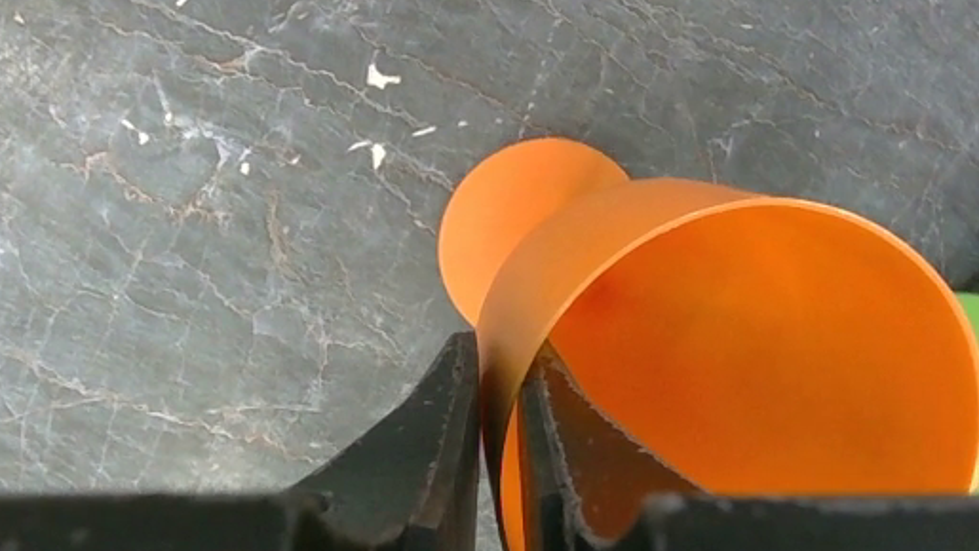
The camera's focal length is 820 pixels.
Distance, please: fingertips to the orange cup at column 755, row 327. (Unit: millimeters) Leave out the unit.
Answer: 60
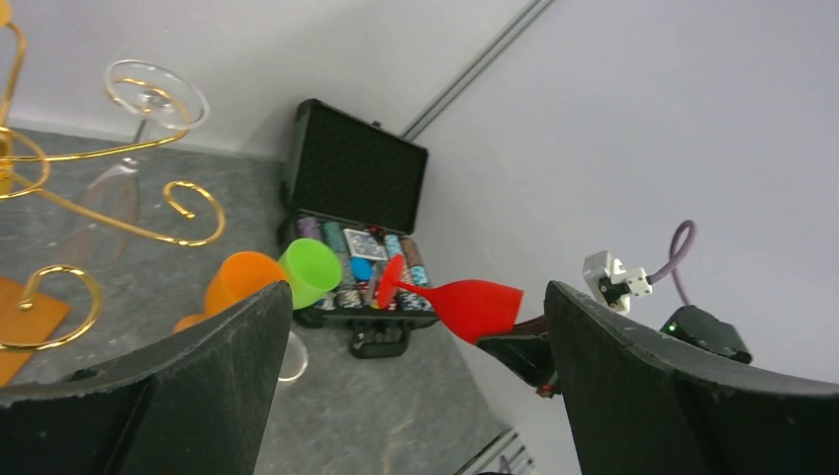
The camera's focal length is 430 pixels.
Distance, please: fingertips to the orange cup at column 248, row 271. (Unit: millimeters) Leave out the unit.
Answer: 443
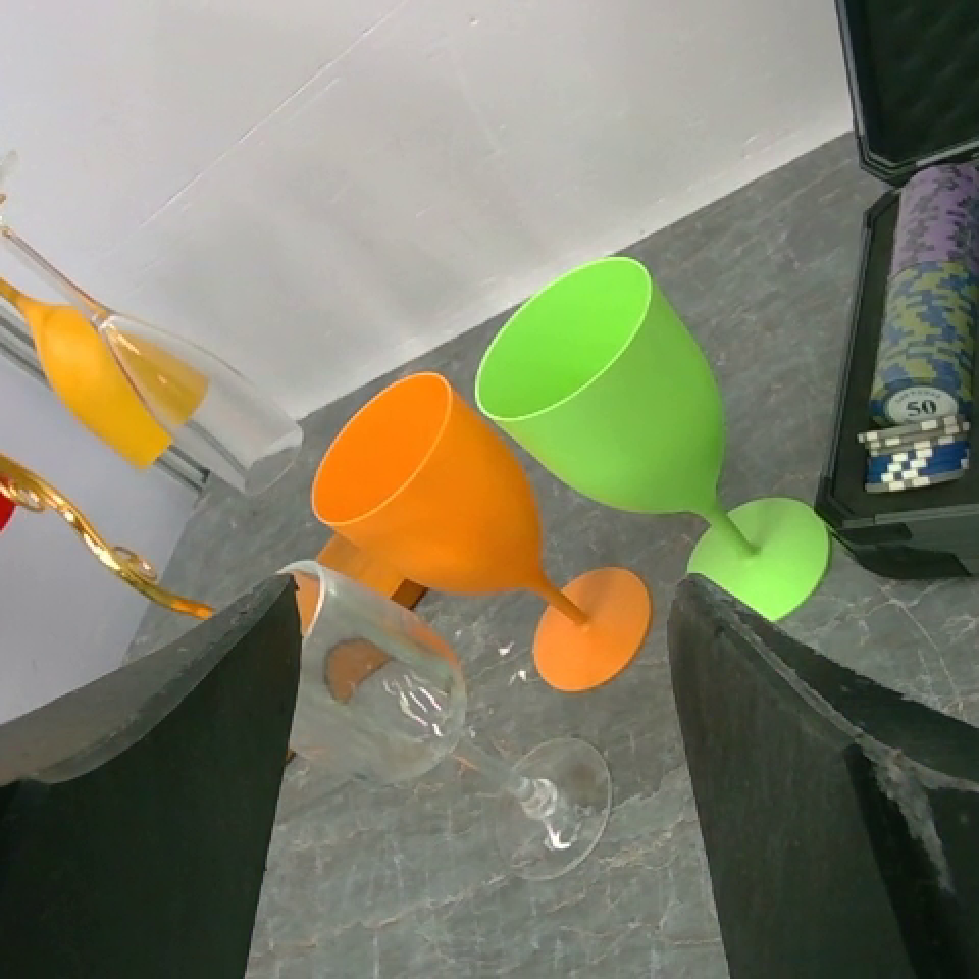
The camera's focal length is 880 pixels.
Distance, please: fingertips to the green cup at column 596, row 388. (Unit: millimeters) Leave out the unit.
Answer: 172
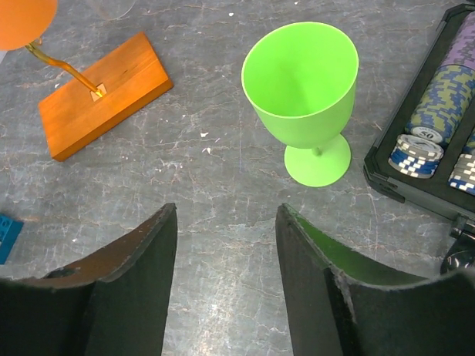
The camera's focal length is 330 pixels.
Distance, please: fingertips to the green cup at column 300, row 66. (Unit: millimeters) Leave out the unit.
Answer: 189
